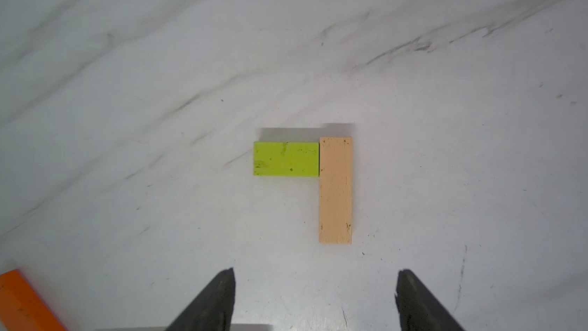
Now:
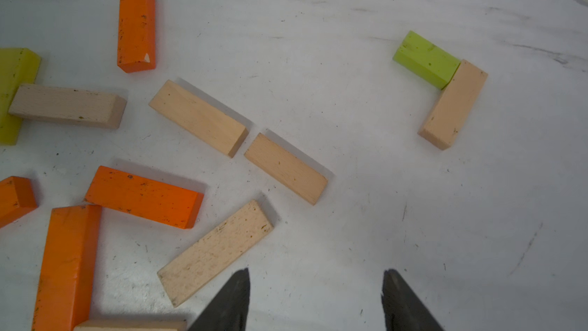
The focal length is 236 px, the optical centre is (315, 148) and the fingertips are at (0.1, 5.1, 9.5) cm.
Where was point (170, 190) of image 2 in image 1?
out of view
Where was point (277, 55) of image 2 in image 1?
[156, 249]
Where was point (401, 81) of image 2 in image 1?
[279, 192]
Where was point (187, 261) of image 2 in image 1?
out of view
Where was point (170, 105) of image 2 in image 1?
out of view
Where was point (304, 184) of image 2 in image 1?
out of view
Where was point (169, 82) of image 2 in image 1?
out of view
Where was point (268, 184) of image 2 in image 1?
out of view
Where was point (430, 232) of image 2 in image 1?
[373, 321]
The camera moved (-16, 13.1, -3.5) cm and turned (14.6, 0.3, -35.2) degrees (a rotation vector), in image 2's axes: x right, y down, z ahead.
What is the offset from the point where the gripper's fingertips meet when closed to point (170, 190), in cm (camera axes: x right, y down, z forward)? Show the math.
In image 1: out of view, so can't triangulate
Depth ≈ 19.8 cm
Right of the camera ≈ -12.1 cm
Down from the camera ≈ 3.3 cm
Offset = (right, down, depth) - fingertips = (-12.1, 3.3, 19.8) - (0.1, 5.1, 9.5) = (-12.2, -1.8, 10.3) cm
Between the fingers? no
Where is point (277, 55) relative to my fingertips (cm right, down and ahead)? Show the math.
In image 1: (156, 249)
Lens distortion: small
With the camera's turn undone = (156, 249) rotated by (-14.6, -0.3, 35.2) degrees = (89, 196)
Parallax in x = 89 - 277 = -188 px
Pixels from centre = 89 - 315 = -226 px
Depth = (focal length * move right - pixels from centre * move ahead) / parallax = (236 * (-16) - (-226) * (-3.5)) / (-188) = (-3776 - 791) / (-188) = -4567 / (-188) = 24.3 cm
Right of the camera ≈ -4.0 cm
Down from the camera ≈ -8.9 cm
Offset = (right, down, depth) - fingertips = (-4.0, -8.9, 24.3) - (0.1, 5.1, 9.5) = (-4.1, -14.0, 14.8) cm
Between the fingers? no
